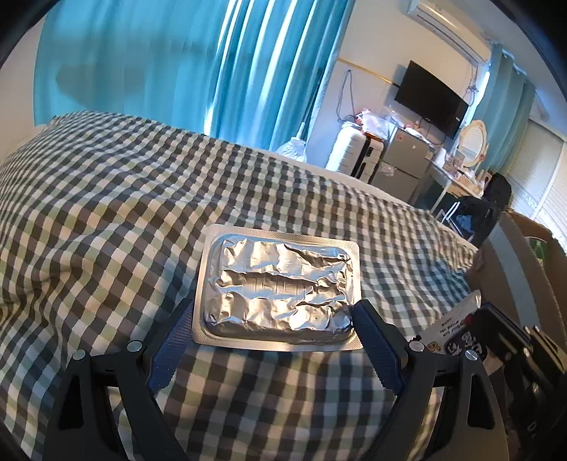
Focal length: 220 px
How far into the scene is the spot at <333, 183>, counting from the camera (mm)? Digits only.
298
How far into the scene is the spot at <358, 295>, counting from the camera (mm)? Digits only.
112
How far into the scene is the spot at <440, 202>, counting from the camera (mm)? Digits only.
1421
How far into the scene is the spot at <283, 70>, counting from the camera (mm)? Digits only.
1386
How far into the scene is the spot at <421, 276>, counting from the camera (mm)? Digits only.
221
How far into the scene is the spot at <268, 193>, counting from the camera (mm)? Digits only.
266
